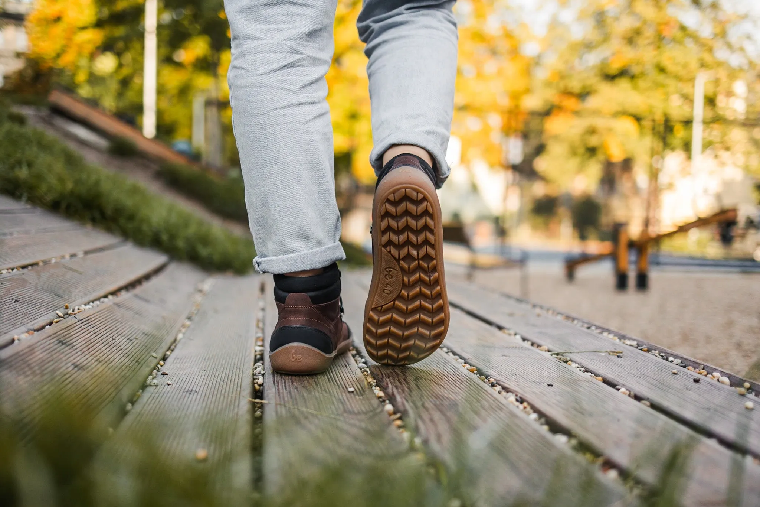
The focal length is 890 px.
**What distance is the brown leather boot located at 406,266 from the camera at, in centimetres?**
Maybe 116.9 centimetres.

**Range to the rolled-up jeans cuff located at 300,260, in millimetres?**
1201 millimetres.

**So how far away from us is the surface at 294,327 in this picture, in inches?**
Estimated at 47.1 inches.

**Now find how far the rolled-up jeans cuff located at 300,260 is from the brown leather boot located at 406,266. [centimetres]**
The distance is about 14.6 centimetres.

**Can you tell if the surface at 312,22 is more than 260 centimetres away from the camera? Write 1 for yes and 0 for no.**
0

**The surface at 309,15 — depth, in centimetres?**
The depth is 121.3 centimetres.

